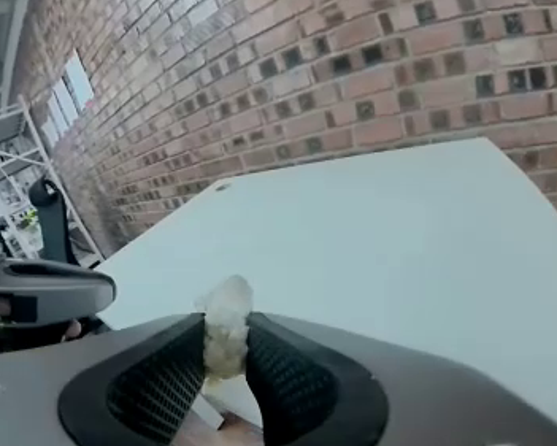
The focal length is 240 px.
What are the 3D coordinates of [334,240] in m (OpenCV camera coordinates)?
(0.079, 0.025, 0.344)

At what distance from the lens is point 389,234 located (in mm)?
318

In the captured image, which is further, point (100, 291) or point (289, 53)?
point (289, 53)

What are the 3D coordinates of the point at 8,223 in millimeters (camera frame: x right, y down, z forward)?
(-2348, 76, 1298)

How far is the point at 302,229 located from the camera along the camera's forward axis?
39.3 centimetres

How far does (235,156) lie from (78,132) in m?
1.230

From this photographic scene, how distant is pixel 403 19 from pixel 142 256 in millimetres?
779

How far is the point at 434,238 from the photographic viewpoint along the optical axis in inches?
11.03

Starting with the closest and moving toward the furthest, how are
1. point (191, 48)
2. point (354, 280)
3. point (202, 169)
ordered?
1. point (354, 280)
2. point (191, 48)
3. point (202, 169)

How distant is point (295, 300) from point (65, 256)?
54.51 inches

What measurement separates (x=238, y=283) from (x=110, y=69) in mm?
1200

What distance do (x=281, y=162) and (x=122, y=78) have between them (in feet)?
2.604

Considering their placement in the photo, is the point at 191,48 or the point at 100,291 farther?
the point at 191,48

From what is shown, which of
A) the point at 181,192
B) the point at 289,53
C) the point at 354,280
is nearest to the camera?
the point at 354,280

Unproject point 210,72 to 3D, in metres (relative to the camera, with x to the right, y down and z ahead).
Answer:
(-0.199, -0.473, 0.637)

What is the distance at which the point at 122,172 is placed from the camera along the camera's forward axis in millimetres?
1124

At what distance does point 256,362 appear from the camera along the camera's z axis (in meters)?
0.101

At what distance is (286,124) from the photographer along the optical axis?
65.3 cm

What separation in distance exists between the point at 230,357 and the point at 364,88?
61.6 centimetres

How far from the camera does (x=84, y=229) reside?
6.202 feet

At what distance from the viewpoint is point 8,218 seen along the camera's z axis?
4.227 feet

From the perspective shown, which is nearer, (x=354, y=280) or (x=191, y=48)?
(x=354, y=280)

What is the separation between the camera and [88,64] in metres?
0.792
